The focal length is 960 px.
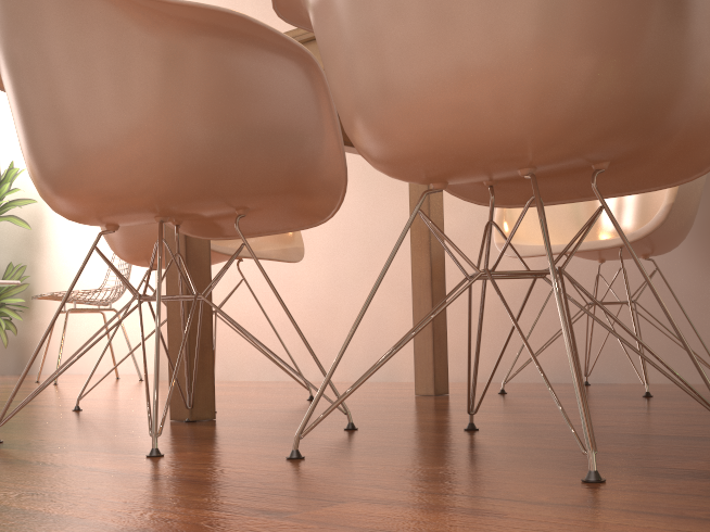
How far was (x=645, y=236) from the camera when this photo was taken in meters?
2.63

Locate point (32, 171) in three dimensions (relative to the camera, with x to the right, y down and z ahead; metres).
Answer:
(-0.59, -0.17, 1.77)

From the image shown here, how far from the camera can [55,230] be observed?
6.92 m

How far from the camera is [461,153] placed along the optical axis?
4.32 feet

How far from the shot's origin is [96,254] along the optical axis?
6.59 metres

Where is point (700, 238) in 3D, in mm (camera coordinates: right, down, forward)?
(1135, -88, 3167)

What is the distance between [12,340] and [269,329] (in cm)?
359

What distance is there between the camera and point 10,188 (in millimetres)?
6931

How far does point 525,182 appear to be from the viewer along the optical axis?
1667mm

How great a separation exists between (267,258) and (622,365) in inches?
54.6

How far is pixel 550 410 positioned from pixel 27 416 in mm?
1360

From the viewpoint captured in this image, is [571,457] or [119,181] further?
[119,181]

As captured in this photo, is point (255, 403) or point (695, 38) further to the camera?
point (255, 403)

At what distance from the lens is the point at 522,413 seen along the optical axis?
2149mm

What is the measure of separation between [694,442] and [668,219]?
1398 mm

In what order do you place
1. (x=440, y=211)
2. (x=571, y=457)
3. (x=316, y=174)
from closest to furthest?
1. (x=571, y=457)
2. (x=316, y=174)
3. (x=440, y=211)

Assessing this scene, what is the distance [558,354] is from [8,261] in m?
5.15

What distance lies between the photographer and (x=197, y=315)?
220cm

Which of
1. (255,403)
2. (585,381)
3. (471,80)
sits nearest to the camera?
(471,80)

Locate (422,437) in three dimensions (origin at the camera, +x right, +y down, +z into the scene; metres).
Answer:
(0.12, 0.30, 1.68)

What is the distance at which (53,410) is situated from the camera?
8.88ft

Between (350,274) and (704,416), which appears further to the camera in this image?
(350,274)

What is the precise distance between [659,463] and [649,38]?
561 mm
